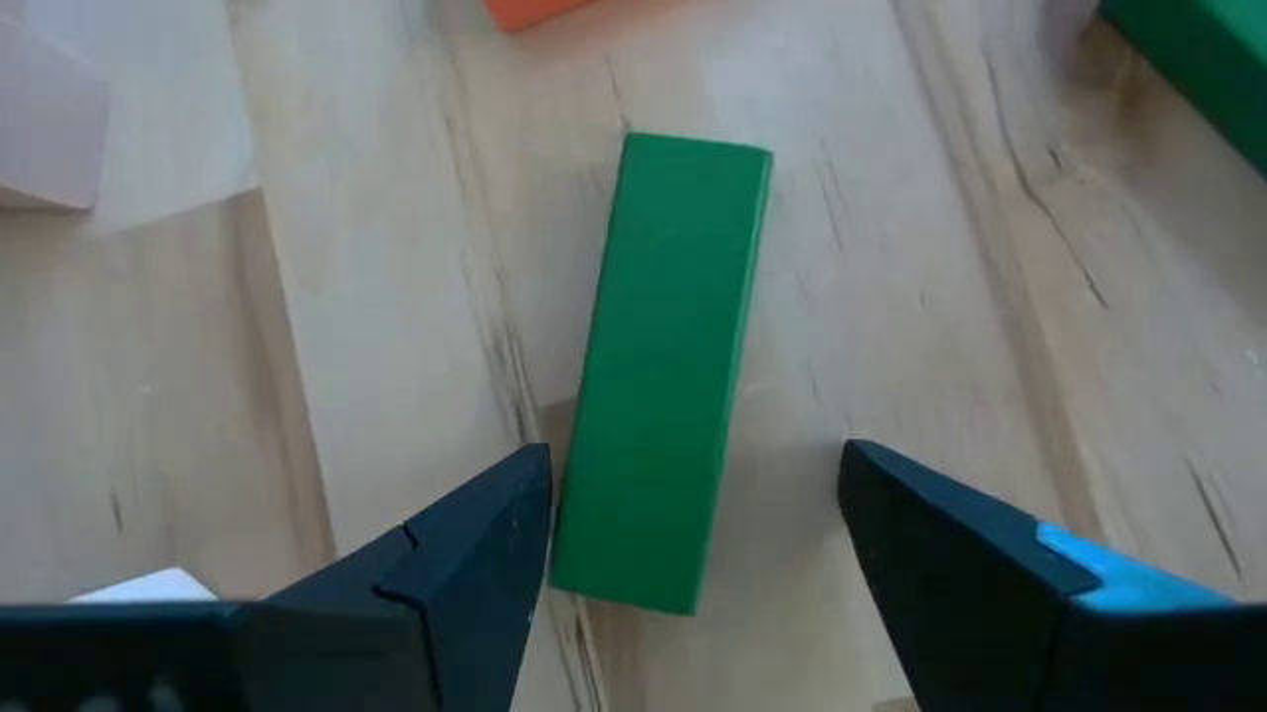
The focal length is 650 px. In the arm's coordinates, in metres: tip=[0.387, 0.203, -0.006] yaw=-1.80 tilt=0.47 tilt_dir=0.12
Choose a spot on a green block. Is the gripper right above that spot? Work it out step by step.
Green block: pixel (687, 208)
Spot straight below the gripper: (710, 466)
Offset right in the image ≈ -0.002 m
Offset up in the image ≈ 0.041 m
Image right, in the arm's axes = (cos(yaw), sin(yaw)) = (cos(-1.80), sin(-1.80)) = (-0.227, -0.974)
Image up, in the arm's axes = (-sin(yaw), cos(yaw)) = (0.974, -0.227)
Move = offset right * image right + offset up * image up = -0.002 * (-0.227, -0.974) + 0.041 * (0.974, -0.227) = (0.040, -0.007) m
New position = tip + move = (0.387, 0.203) + (0.040, -0.007) = (0.427, 0.196) m
Length of the move = sqrt(0.040^2 + (-0.007)^2) = 0.041 m
Lined up (within 0.02 m)? 0.041 >= 0.02, so no
